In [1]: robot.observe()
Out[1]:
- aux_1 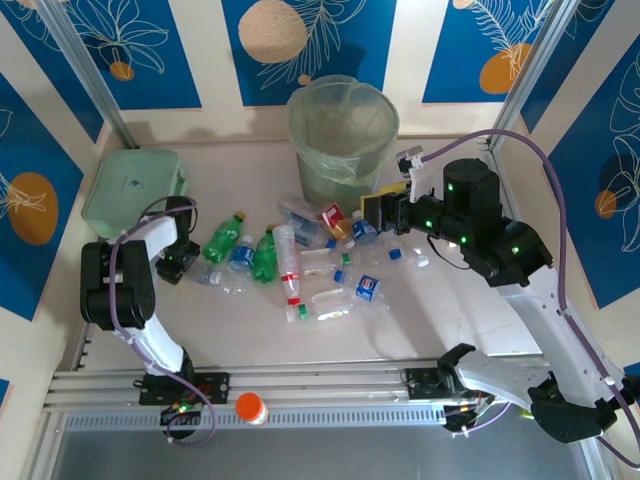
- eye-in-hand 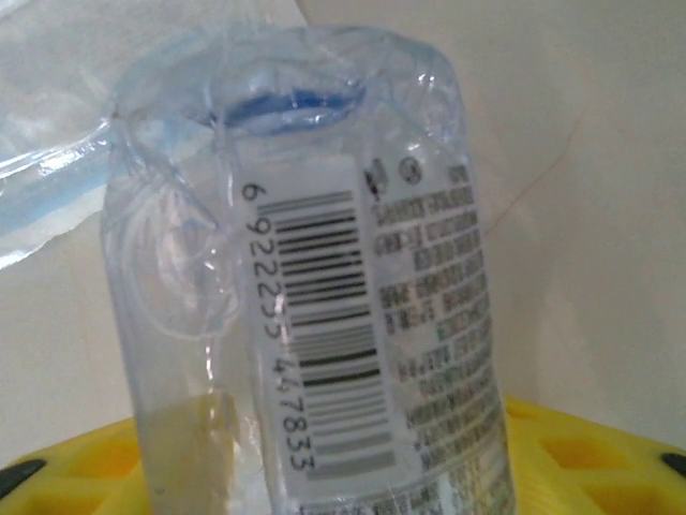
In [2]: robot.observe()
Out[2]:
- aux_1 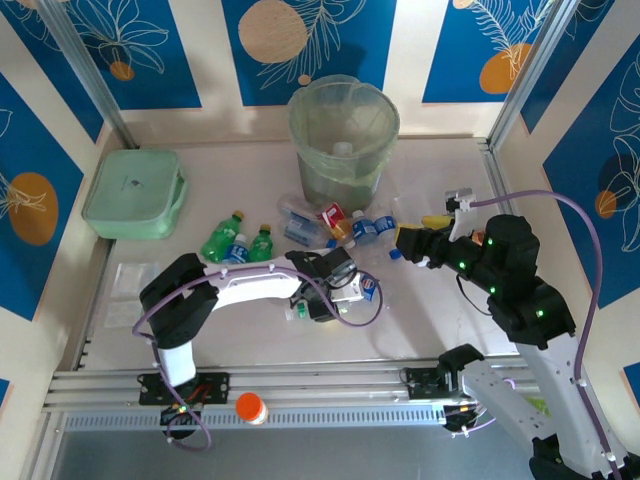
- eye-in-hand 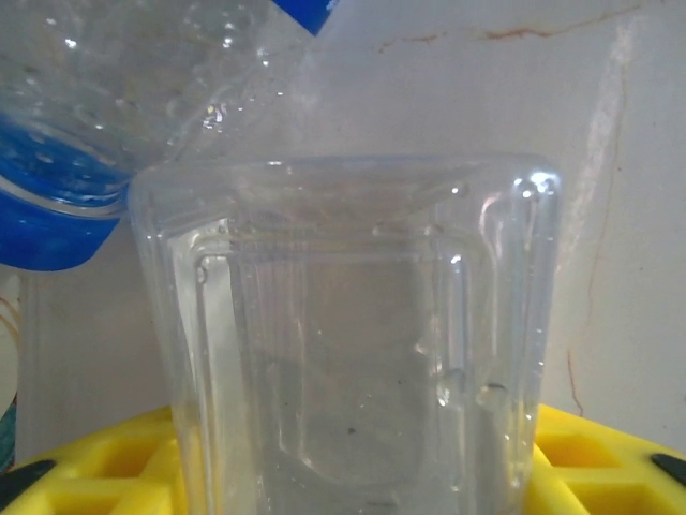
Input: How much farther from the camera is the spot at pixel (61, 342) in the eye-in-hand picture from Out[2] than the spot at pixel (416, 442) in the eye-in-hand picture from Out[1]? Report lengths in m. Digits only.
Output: 0.060
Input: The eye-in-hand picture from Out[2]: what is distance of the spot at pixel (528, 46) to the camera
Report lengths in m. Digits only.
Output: 0.092
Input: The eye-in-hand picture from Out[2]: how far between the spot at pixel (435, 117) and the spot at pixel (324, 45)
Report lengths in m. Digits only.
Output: 0.031
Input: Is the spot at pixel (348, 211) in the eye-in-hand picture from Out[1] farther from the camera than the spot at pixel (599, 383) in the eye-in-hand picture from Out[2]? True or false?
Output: false
